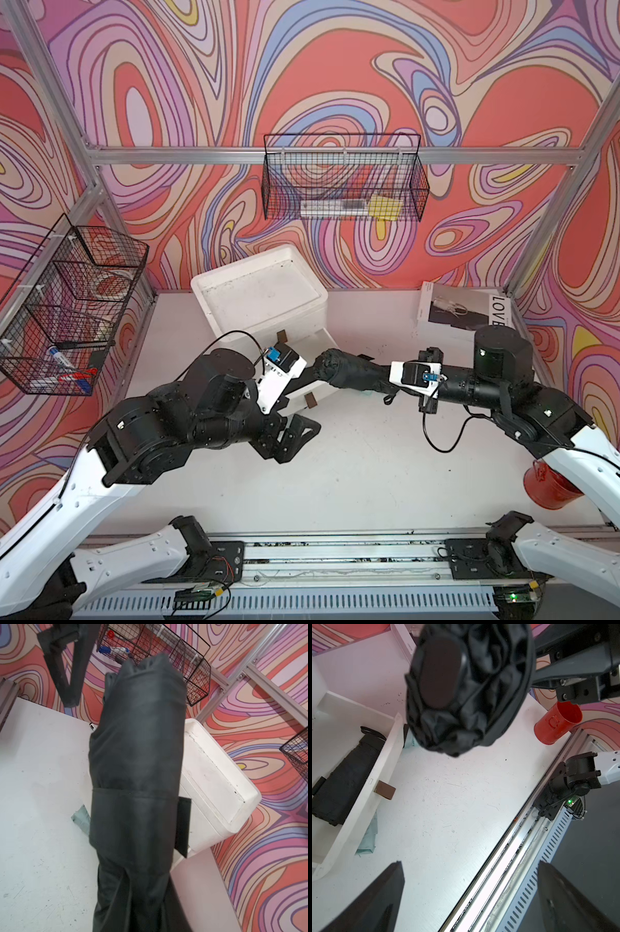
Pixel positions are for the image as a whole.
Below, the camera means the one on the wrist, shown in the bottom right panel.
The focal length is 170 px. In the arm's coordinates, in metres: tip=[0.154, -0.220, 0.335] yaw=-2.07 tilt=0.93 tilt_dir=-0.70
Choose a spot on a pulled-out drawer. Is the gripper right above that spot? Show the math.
Pulled-out drawer: at (349, 827)
Going straight down, the gripper lands at: (430, 864)
Offset right in the picture ≈ -0.126 m
Offset up in the picture ≈ 0.047 m
Picture right, in the arm's axes = (cos(yaw), sin(yaw)) = (cos(-2.07), sin(-2.07)) = (-0.479, -0.878)
Picture up, in the arm's axes = (-sin(yaw), cos(yaw)) = (0.878, -0.479)
Move = offset right × picture right + offset up × picture up = -0.126 × (-0.479, -0.878) + 0.047 × (0.878, -0.479) = (0.102, 0.088) m
Target = tip + move = (0.154, -0.220) + (0.102, 0.088) = (0.256, -0.132) m
Length of the move = √(0.102² + 0.088²) = 0.135 m
Lined up (within 0.02 m)? 0.135 ≥ 0.02, so no
